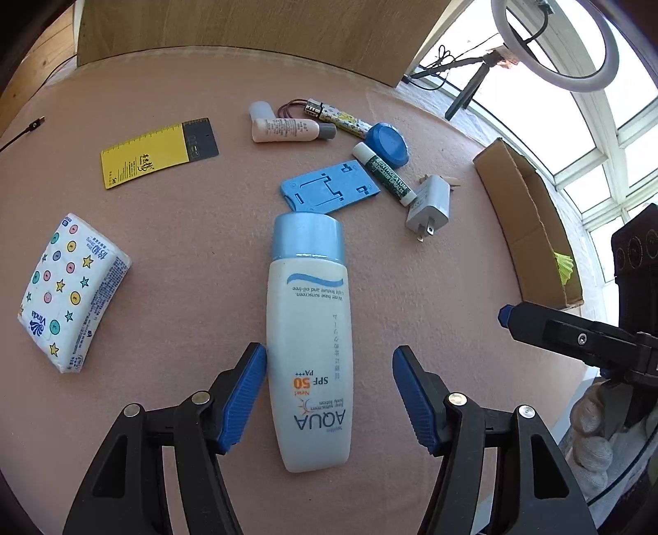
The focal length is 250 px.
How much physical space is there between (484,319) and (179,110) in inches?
13.71

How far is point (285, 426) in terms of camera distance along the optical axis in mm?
106

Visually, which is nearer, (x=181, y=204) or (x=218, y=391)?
(x=218, y=391)

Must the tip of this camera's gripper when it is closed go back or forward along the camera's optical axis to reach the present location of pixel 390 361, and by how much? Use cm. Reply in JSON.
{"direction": "forward", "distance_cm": 3.1}

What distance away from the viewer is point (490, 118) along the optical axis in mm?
488

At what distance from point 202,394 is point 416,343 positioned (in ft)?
0.48

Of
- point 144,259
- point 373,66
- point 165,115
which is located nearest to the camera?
point 144,259

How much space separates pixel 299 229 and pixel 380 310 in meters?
0.08

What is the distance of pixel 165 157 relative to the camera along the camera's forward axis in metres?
0.14

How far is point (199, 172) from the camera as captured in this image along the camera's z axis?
150 mm

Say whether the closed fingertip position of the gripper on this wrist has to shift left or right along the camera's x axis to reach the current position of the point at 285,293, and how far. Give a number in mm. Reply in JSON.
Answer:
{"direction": "left", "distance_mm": 22}

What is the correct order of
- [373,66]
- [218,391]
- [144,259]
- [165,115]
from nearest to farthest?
1. [218,391]
2. [144,259]
3. [165,115]
4. [373,66]

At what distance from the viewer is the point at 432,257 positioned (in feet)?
0.68

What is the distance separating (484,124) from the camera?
0.48m

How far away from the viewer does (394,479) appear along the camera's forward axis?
5.24 inches

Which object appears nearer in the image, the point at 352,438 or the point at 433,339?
the point at 352,438

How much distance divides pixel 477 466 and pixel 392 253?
16.3cm

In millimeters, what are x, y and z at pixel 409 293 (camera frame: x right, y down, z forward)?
(60, 10, 185)

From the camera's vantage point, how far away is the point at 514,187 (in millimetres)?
255

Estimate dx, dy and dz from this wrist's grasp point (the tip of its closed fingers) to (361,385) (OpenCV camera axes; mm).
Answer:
(20, 31, 18)

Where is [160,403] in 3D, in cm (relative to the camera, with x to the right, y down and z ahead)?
(-9.1, 6.5, 10.1)

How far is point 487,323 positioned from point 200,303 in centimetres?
24.5

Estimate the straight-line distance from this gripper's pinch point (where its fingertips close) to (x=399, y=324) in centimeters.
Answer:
6.5

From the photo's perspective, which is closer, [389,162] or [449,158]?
[389,162]

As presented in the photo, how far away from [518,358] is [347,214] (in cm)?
25.1

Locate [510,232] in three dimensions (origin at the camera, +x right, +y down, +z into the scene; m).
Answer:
(0.239, -0.064, 0.271)

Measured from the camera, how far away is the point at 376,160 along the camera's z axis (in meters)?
0.20
